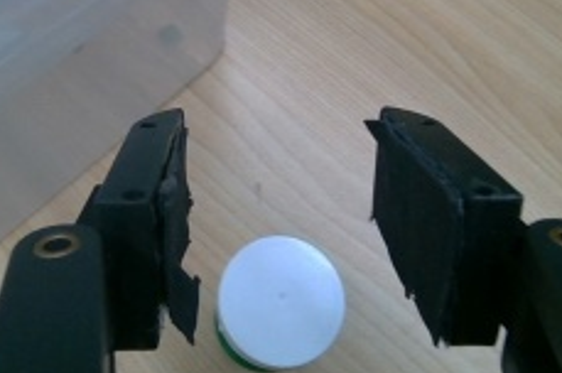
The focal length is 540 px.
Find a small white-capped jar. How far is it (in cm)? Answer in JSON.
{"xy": [283, 300], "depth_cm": 16.4}
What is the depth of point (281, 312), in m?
0.16
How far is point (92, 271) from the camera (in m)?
0.06
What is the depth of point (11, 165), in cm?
19.1
